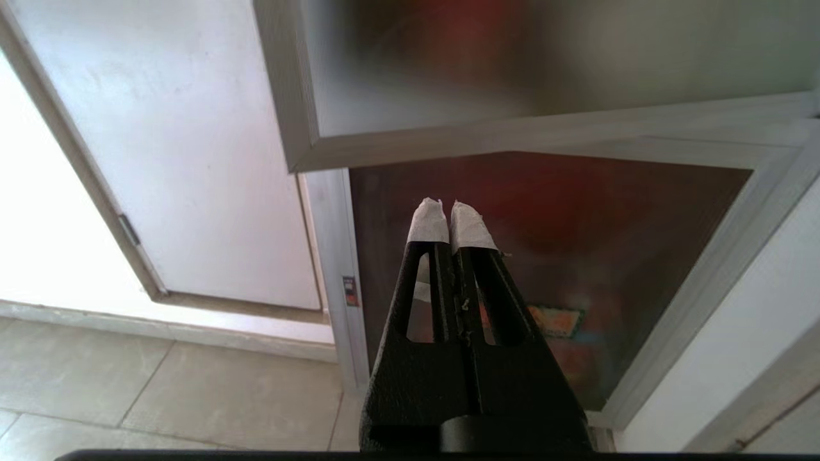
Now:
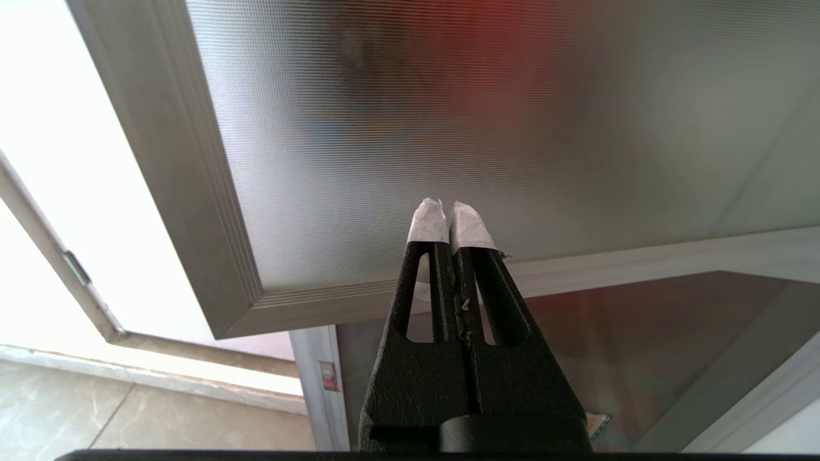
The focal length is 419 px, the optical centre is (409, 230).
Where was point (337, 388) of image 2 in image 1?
[357, 303]
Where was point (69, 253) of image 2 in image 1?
[123, 216]
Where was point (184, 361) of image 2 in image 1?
[219, 314]
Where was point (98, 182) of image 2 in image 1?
[151, 147]
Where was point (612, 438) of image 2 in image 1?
[589, 337]
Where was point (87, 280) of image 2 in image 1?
[137, 242]
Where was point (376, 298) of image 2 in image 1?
[389, 144]
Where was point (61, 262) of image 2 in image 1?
[117, 224]
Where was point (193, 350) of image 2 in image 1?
[226, 304]
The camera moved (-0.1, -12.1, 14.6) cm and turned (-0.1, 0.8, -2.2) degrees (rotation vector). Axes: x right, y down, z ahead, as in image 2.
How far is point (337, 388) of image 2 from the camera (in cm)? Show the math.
Same point in image 1: (357, 303)
Lens distortion: small
Corrected for the turn = (357, 303) rotated by (0.1, -0.8, 2.2) degrees = (348, 300)
Disparity in y = 300 - 388 = -88 px
Pixels from centre = 300 - 230 = 70 px
Depth = (focal length * move down - pixels from centre * move ahead) / disparity = (419 * (-12.1) - 70 * 14.6) / (-88) = (-5069.9 - 1022) / (-88) = -6091.9 / (-88) = 69.2 cm
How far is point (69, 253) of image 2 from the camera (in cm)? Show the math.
Same point in image 1: (123, 216)
Lens distortion: small
Corrected for the turn = (123, 216) rotated by (0.1, -0.8, 2.2) degrees = (115, 204)
Disparity in y = 204 - 253 = -49 px
Pixels from centre = 204 - 230 = -26 px
Depth = (focal length * move down - pixels from centre * move ahead) / disparity = (419 * (-12.1) - (-26) * 14.6) / (-49) = (-5069.9 - (-379.6)) / (-49) = -4690.3 / (-49) = 95.7 cm
